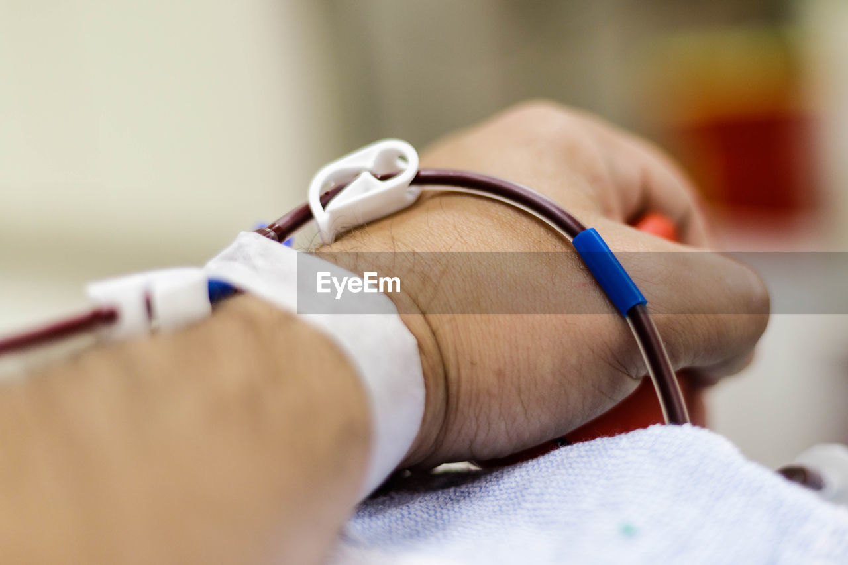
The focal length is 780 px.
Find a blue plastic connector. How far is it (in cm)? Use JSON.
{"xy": [608, 271], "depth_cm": 18.3}
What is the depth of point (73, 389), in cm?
14.5
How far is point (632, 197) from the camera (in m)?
0.275
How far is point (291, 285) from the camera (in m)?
0.165
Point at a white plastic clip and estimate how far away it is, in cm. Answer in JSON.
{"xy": [365, 187], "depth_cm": 20.0}
